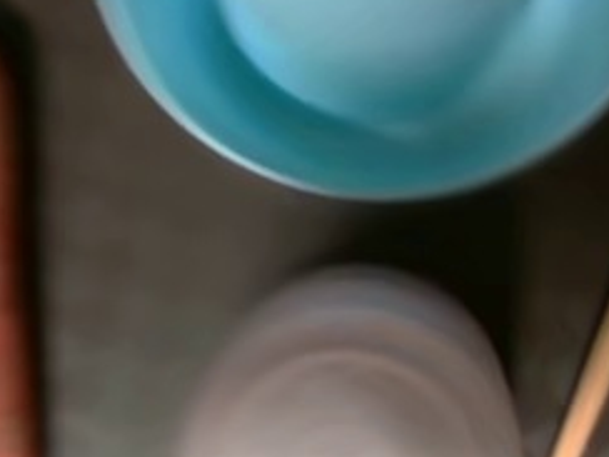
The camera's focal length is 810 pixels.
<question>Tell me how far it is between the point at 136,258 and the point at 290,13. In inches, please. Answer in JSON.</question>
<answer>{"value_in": 3.5}</answer>
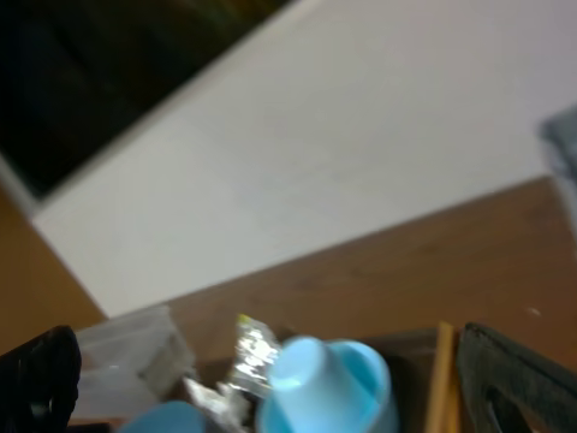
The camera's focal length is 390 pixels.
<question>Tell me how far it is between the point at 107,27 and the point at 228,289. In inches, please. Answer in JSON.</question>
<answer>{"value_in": 22.9}</answer>
